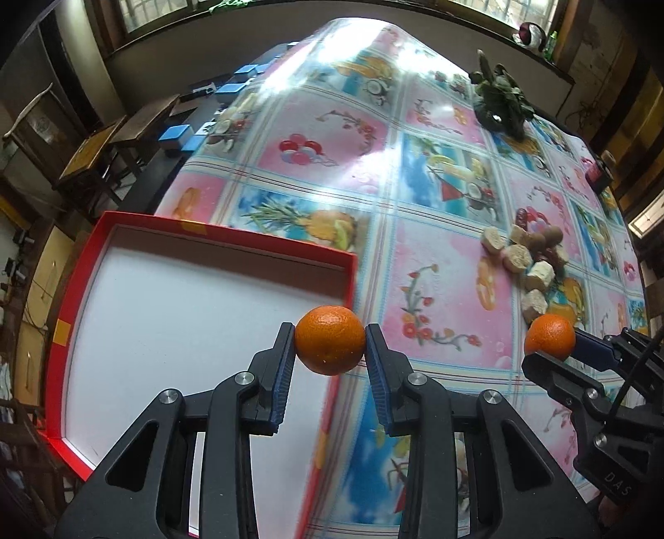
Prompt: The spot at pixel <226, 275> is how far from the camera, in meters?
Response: 0.196m

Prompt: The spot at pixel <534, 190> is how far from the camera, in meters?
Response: 0.259m

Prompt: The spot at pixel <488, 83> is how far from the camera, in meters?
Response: 0.280m

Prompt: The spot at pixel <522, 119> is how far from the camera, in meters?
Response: 0.296m

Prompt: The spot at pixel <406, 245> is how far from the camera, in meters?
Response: 0.220m

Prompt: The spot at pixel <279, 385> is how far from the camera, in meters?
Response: 0.079m

